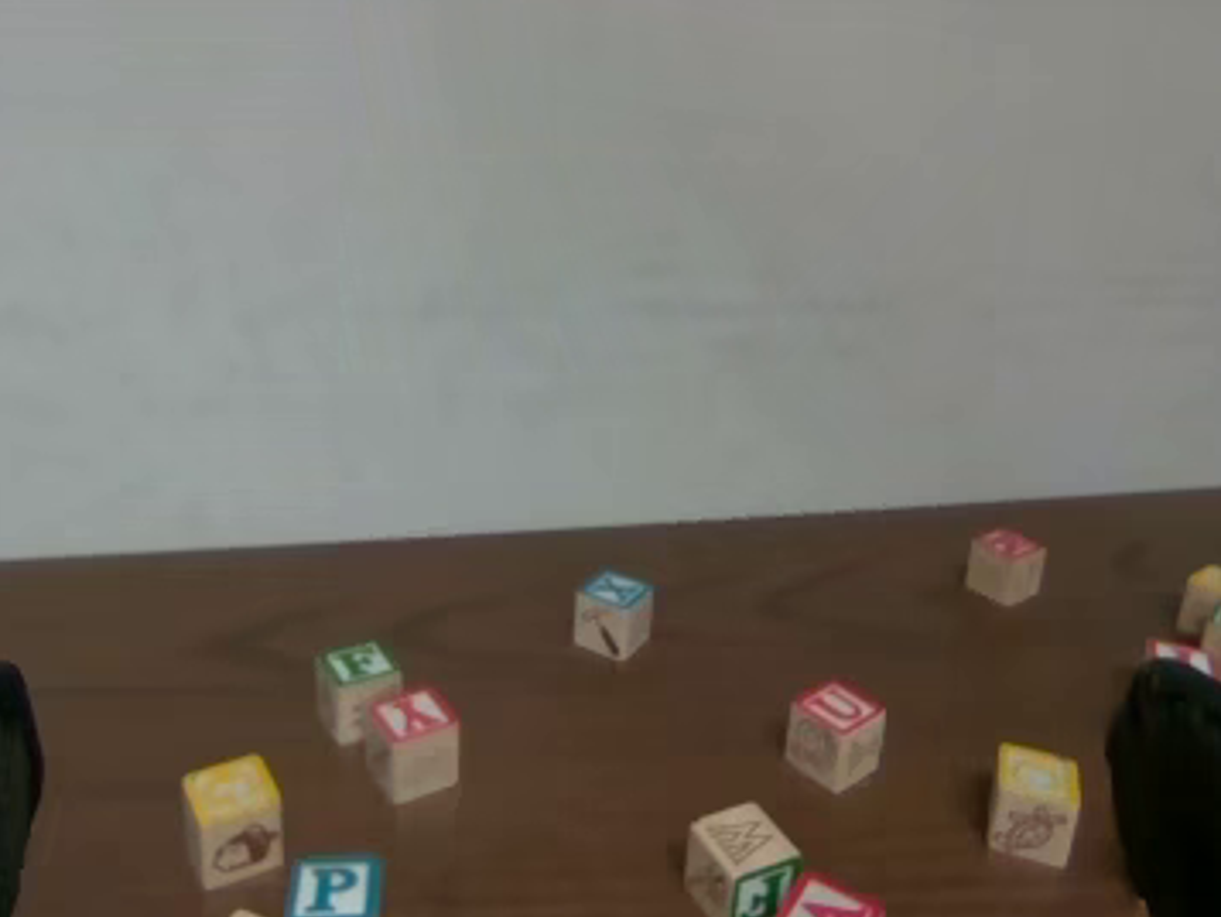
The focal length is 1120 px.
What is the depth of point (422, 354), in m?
0.64
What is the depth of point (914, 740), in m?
0.51
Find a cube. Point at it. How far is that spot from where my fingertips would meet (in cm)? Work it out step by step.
Where the fingertips would meet: pixel (554, 726), depth: about 9.5 cm
Cube: pixel (234, 798), depth: about 41.1 cm
Ahead = object depth - fingertip depth = 41.1 - 9.5 = 31.6 cm
Right of the fingertips: about -12.2 cm
Down from the fingertips: about 13.9 cm
Total distance = sqrt(ahead^2 + right^2 + down^2) = sqrt(31.6^2 + (-12.2)^2 + 13.9^2) = 36.6 cm
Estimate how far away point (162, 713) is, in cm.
50.3
